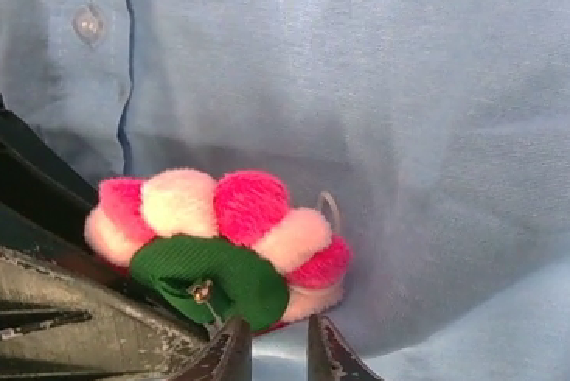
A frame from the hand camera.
(1) In which lateral direction, left or right, does the brooch at 216,252 sit relative to the gripper? Answer in a sentence.
Solution: The brooch at 216,252 is positioned to the gripper's left.
(2) In which lateral direction, left or right, does the shirt at 496,97 sit relative to the gripper? Answer in a sentence.
Solution: The shirt at 496,97 is positioned to the gripper's right.
